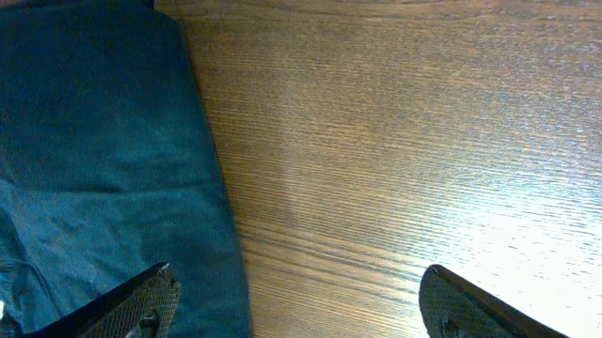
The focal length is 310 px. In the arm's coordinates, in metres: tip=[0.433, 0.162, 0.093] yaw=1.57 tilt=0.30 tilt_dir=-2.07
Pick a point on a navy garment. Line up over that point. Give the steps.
Navy garment: pixel (73, 94)
Where the gripper would land: (342, 180)
Offset right in the image ≈ -0.164 m
Offset up in the image ≈ 0.050 m
Image right, in the arm's axes = (cos(yaw), sin(yaw)) = (cos(1.57), sin(1.57)) = (0.001, 1.000)
Image up, in the arm's axes = (-sin(yaw), cos(yaw)) = (-1.000, 0.001)
Move = offset right · image right + offset up · image up = -0.164 · (0.001, 1.000) + 0.050 · (-1.000, 0.001) = (-0.050, -0.164) m
New position = tip + move = (0.433, 0.162) + (-0.050, -0.164) = (0.383, -0.002) m
Length of the move = √((-0.050)² + (-0.164)²) = 0.171 m
Already lined up (within 0.02 m)? 0.171 ≥ 0.02, so no
